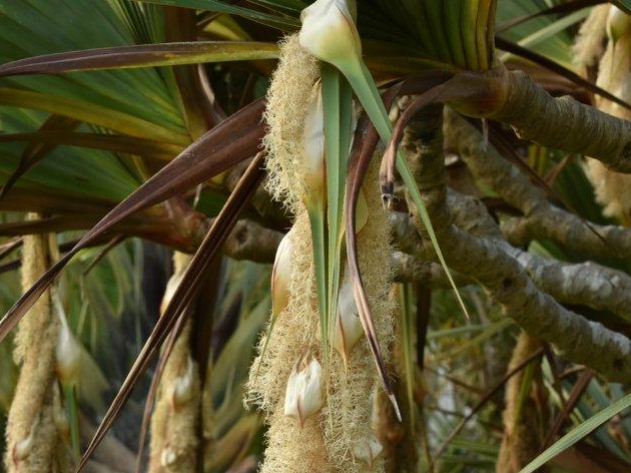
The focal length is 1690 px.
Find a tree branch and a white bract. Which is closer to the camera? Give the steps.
Tree branch: at (627, 142), depth ≈ 189.2 cm
White bract: at (313, 150), depth ≈ 128.3 cm
Compare the depths: 128.3 < 189.2
Closer: white bract
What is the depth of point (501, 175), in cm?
234.8
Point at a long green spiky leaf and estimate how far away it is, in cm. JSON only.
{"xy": [588, 430], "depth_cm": 130.5}
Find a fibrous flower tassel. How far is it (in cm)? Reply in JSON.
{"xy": [330, 412], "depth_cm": 124.0}
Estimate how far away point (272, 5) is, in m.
1.505
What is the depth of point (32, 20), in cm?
185.4
